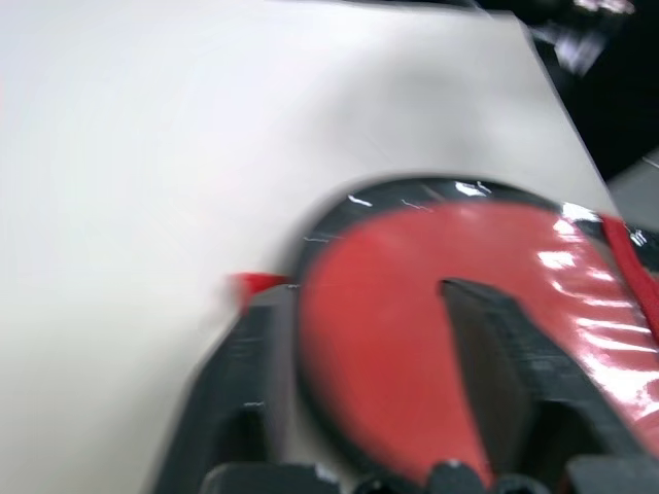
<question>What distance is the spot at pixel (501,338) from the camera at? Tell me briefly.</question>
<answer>The depth is 7.2cm.</answer>
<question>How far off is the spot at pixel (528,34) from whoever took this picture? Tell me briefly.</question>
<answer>It's 51.7cm away.</answer>
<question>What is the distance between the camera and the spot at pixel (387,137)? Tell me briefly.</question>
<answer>29.3cm, roughly.</answer>
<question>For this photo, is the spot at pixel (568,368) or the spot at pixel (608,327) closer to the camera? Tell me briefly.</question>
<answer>Closer: the spot at pixel (568,368)</answer>
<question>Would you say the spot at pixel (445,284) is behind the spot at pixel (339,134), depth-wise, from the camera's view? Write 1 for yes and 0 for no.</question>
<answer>0</answer>
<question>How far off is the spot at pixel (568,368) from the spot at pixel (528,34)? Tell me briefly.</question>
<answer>My estimate is 58.3cm.</answer>
